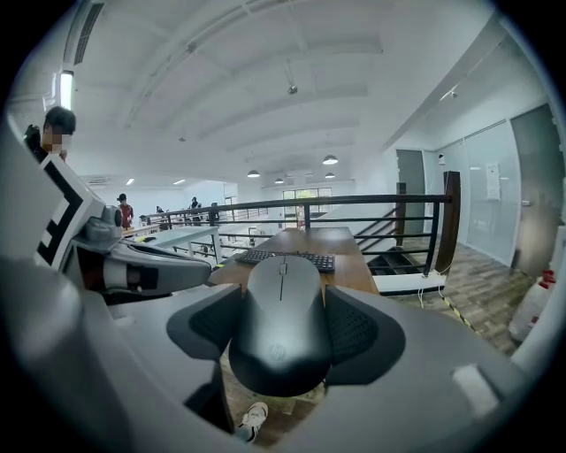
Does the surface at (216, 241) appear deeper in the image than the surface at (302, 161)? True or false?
false

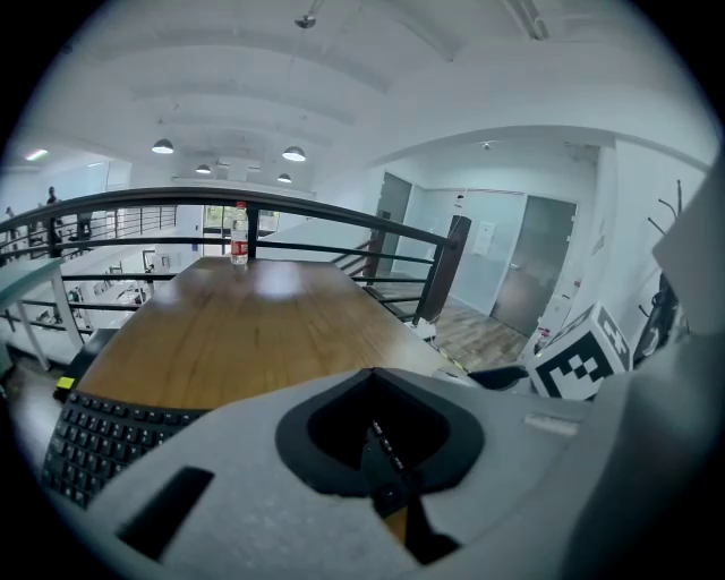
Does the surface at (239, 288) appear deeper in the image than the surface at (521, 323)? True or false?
false

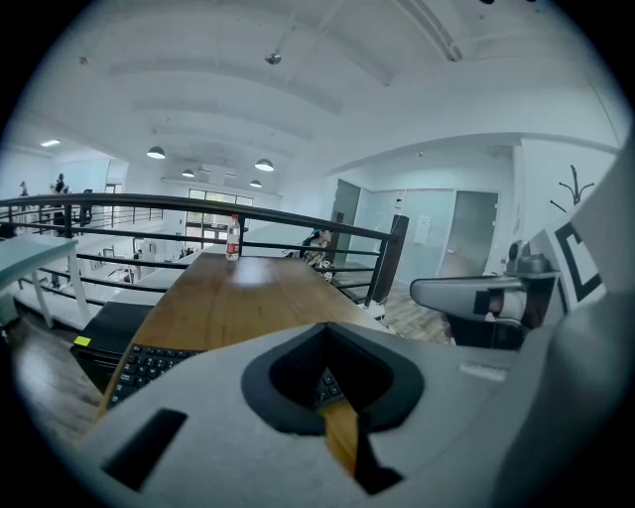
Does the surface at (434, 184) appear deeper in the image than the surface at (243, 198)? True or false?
false

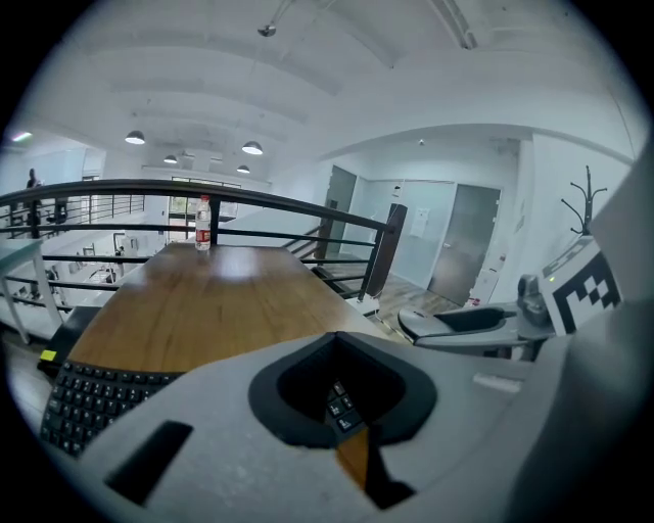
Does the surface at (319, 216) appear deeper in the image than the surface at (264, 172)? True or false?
false

